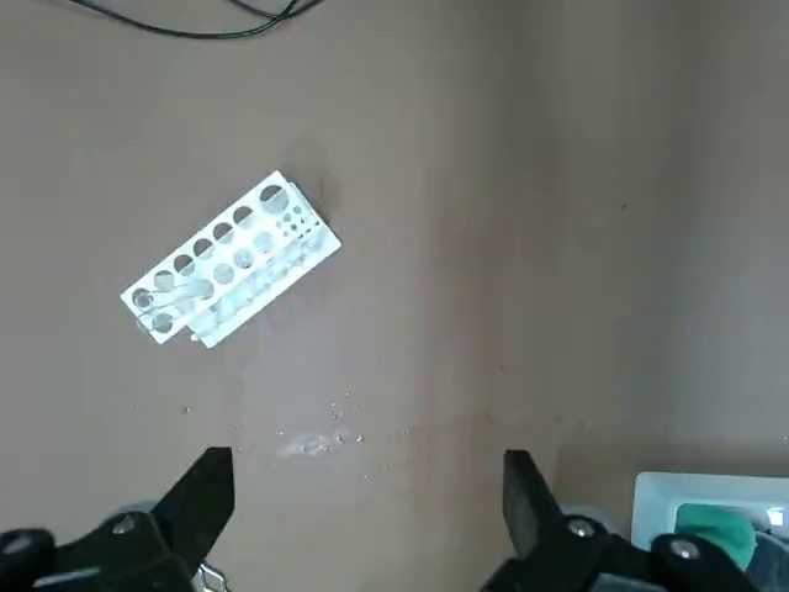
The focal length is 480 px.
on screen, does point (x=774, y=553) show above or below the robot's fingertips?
below

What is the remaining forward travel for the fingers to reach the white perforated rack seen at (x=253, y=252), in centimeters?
~36.8 centimeters

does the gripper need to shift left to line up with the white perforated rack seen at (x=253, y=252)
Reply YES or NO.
YES

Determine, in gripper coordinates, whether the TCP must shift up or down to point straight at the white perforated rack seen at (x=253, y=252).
up

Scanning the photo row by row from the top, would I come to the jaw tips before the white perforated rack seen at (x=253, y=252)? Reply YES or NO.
NO

